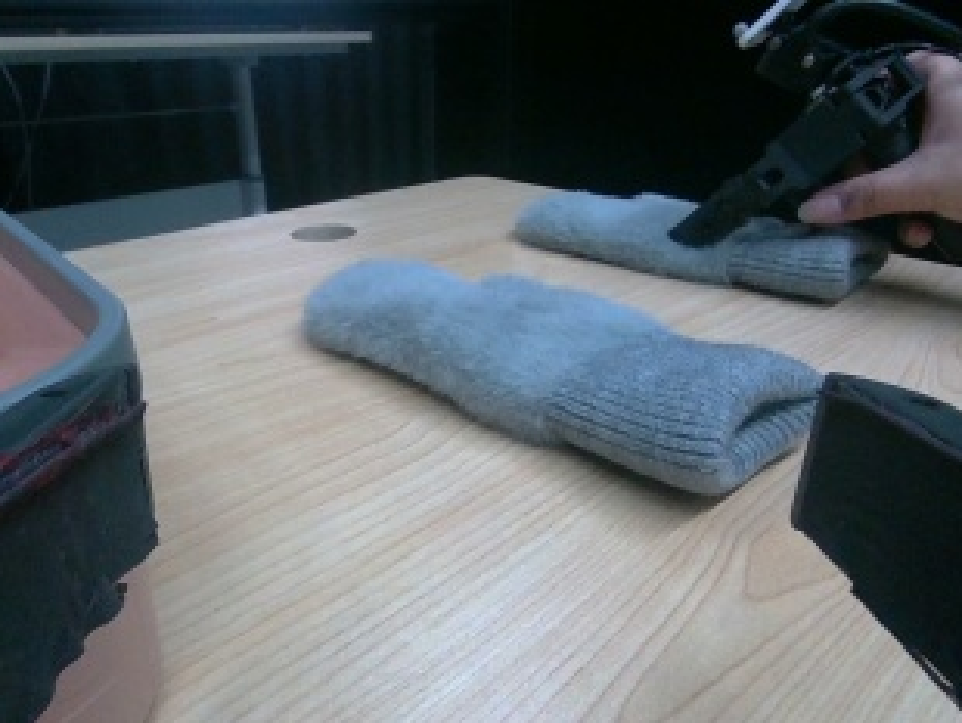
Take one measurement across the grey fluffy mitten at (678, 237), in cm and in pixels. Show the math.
True span ≈ 21.4 cm
Endpoints: (522, 211), (876, 272)
Span in pixels = √((876 - 522)² + (272 - 211)²) = 359 px
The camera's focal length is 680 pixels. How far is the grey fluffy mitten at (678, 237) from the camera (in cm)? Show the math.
Depth = focal length × true span / span in pixels = 680 × 21.4 / 359 = 40.5 cm
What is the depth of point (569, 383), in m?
0.24
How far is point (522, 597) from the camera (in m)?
0.18
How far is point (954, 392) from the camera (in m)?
0.28
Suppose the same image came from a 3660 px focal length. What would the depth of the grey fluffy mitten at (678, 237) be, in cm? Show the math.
Depth = focal length × true span / span in pixels = 3660 × 21.4 / 359 = 218.2 cm
